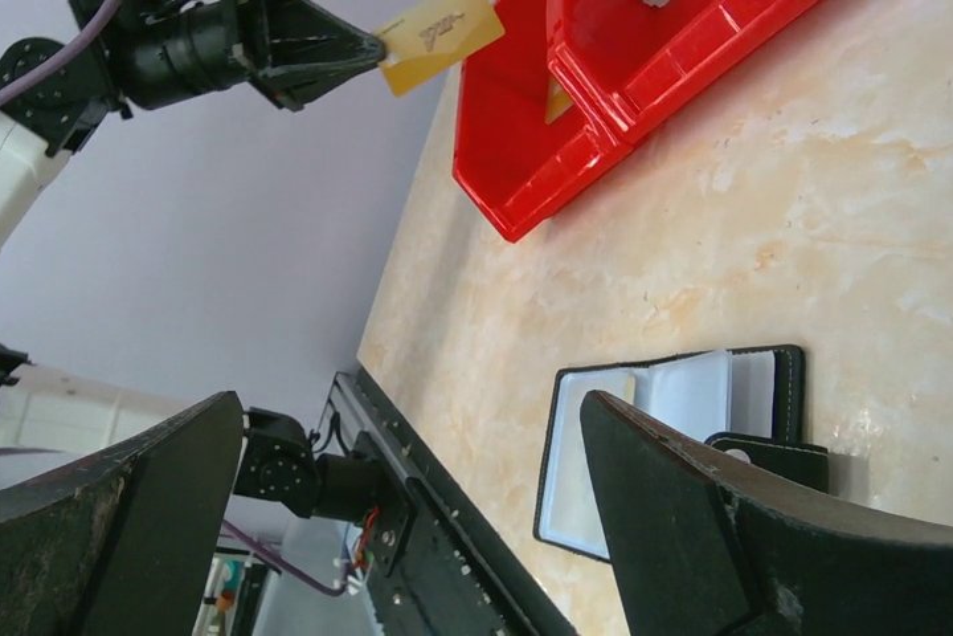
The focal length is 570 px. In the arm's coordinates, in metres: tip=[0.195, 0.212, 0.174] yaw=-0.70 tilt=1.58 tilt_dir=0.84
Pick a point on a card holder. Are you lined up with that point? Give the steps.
Card holder: pixel (712, 391)
Spot straight below the gripper: (814, 518)
Error right in the image ≈ -0.005 m
Error up in the image ≈ 0.051 m
Image right, in the arm's axes = (cos(yaw), sin(yaw)) = (cos(-0.70), sin(-0.70)) = (0.765, -0.644)
Image up, in the arm's axes = (-sin(yaw), cos(yaw)) = (0.644, 0.765)
Move = error right × image right + error up × image up = -0.005 × (0.765, -0.644) + 0.051 × (0.644, 0.765) = (0.029, 0.042) m
Target = tip + move = (0.195, 0.212) + (0.029, 0.042) = (0.224, 0.254) m
Length of the move = √(0.029² + 0.042²) = 0.051 m
Lined up (within 0.02 m)? 0.051 ≥ 0.02, so no
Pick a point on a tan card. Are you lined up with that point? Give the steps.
Tan card: pixel (448, 27)
Spot straight below the gripper: (814, 518)
Error right in the image ≈ -0.016 m
Error up in the image ≈ 0.323 m
Image right, in the arm's axes = (cos(yaw), sin(yaw)) = (cos(-0.70), sin(-0.70)) = (0.765, -0.644)
Image up, in the arm's axes = (-sin(yaw), cos(yaw)) = (0.644, 0.765)
Move = error right × image right + error up × image up = -0.016 × (0.765, -0.644) + 0.323 × (0.644, 0.765) = (0.196, 0.257) m
Target = tip + move = (0.195, 0.212) + (0.196, 0.257) = (0.391, 0.469) m
Length of the move = √(0.196² + 0.257²) = 0.323 m
Lined up (within 0.02 m)? 0.323 ≥ 0.02, so no
